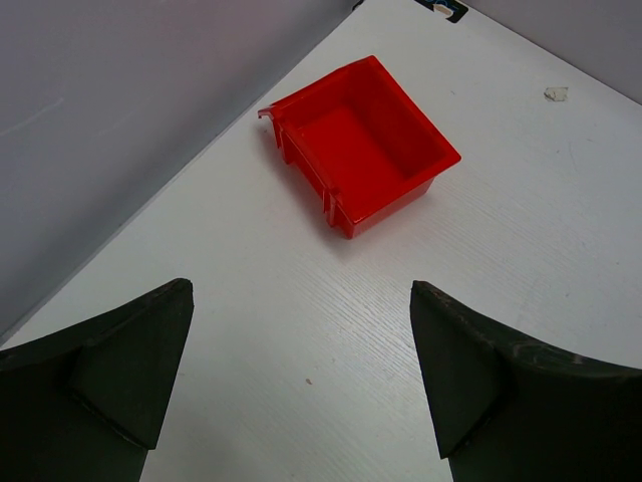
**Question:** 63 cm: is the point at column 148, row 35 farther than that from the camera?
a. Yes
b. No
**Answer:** b

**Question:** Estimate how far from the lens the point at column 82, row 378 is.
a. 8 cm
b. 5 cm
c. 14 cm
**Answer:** a

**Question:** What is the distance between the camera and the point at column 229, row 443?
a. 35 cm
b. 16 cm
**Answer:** a

